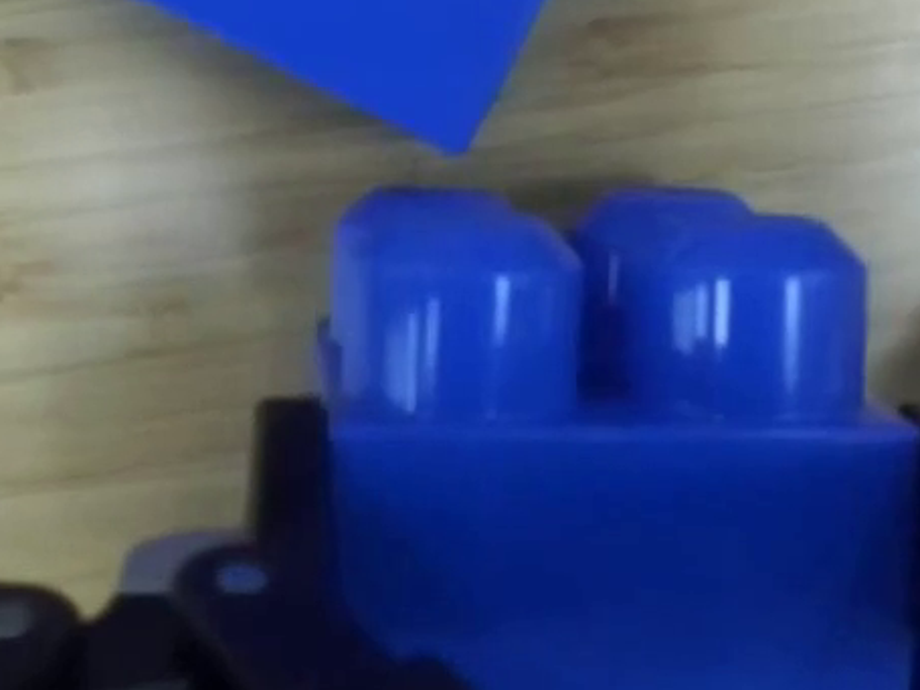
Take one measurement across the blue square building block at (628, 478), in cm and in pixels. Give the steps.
Actual size ~ 5.9 cm
Endpoints: (332, 478), (912, 478)
Size in pixels = 912 - 332 = 580 px
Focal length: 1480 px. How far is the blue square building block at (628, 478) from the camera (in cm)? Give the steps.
Distance = focal length * actual size / size in pixels = 1480 * 5.9 / 580 = 15.1 cm
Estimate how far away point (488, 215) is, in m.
0.16
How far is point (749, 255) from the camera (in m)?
0.15
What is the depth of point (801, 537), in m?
0.15
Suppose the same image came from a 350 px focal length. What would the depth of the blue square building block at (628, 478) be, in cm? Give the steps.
Distance = focal length * actual size / size in pixels = 350 * 5.9 / 580 = 3.6 cm
